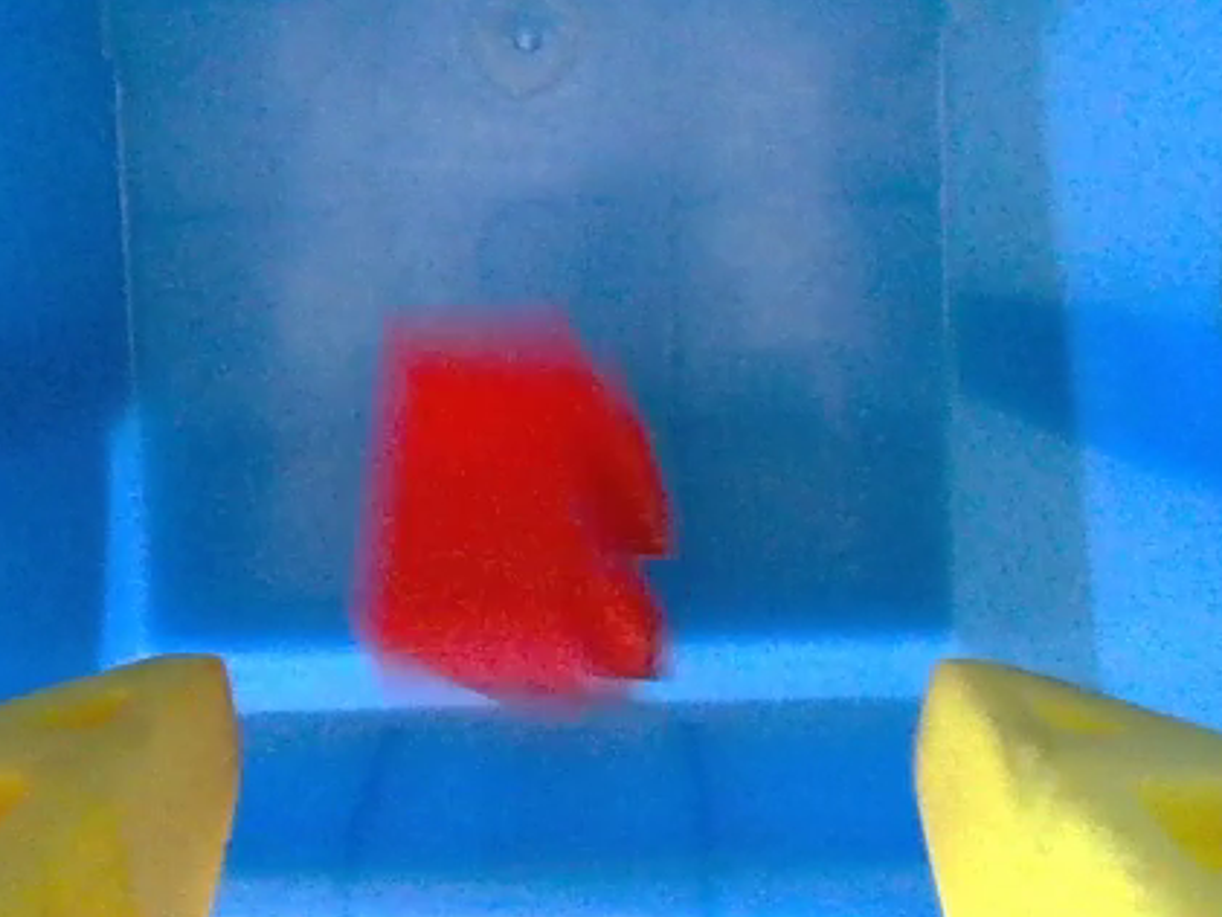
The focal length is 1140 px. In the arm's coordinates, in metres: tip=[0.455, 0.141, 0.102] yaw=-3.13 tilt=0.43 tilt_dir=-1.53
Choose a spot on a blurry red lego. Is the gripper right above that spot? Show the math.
Blurry red lego: pixel (512, 515)
Going straight down, the gripper lands at: (582, 566)
Offset right in the picture ~ -0.009 m
Offset up in the picture ~ 0.006 m
Picture right, in the arm's axes = (cos(yaw), sin(yaw)) = (cos(-3.13), sin(-3.13)) = (-1.000, -0.012)
Picture up, in the arm's axes = (-sin(yaw), cos(yaw)) = (0.012, -1.000)
Move = offset right * picture right + offset up * picture up = -0.009 * (-1.000, -0.012) + 0.006 * (0.012, -1.000) = (0.009, -0.006) m
Target = tip + move = (0.455, 0.141) + (0.009, -0.006) = (0.464, 0.135) m
Distance to move = sqrt(0.009**2 + (-0.006)**2) = 0.011 m
Lined up (within 0.02 m)? 0.011 < 0.02, so yes
